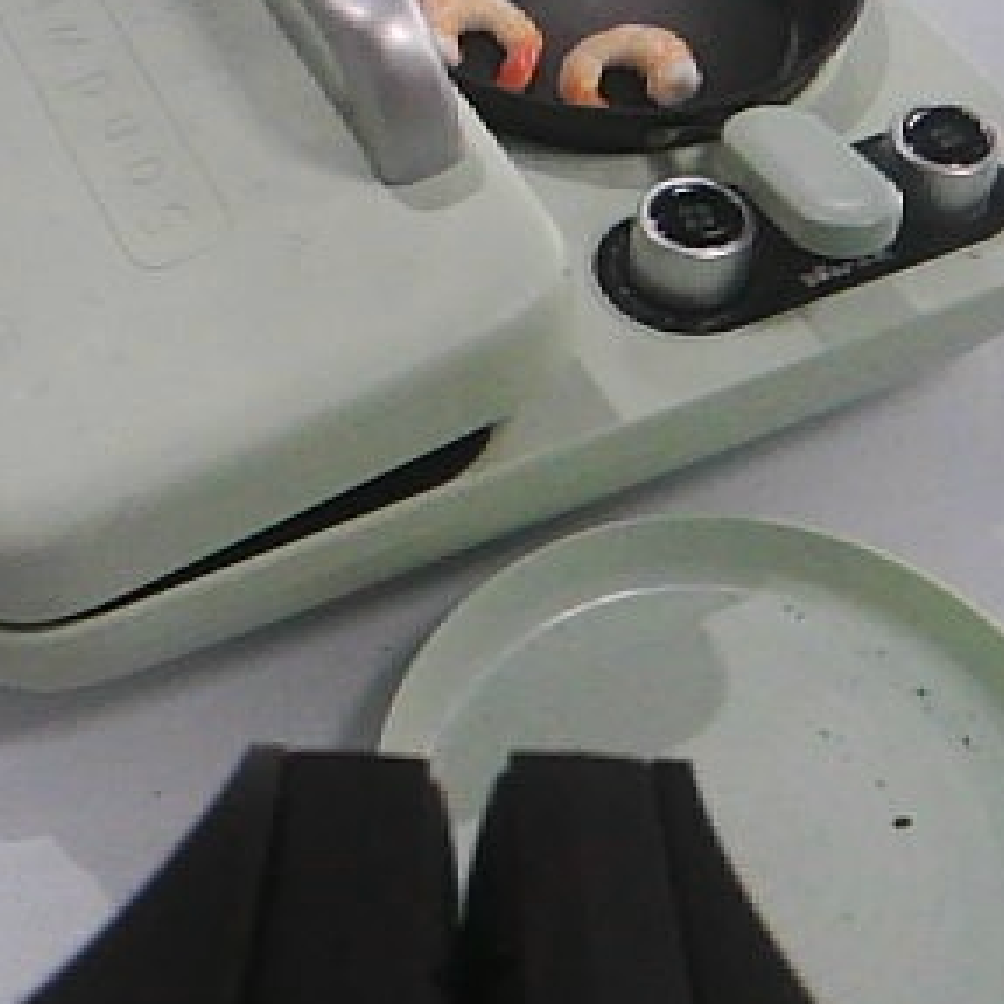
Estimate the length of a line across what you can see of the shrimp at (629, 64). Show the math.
Actual size: about 4.1 cm
Edge pixels: (560, 68), (693, 62)
Apparent size = sqrt((693 - 560)^2 + (68 - 62)^2) = 133 px
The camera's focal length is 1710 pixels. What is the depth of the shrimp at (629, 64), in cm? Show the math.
Depth = focal length * actual size / apparent size = 1710 * 4.1 / 133 = 52.7 cm
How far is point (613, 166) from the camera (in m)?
0.51
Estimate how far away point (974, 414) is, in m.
0.53
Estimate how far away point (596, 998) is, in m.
0.09
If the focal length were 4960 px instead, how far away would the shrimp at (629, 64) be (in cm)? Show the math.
Depth = focal length * actual size / apparent size = 4960 * 4.1 / 133 = 152.9 cm
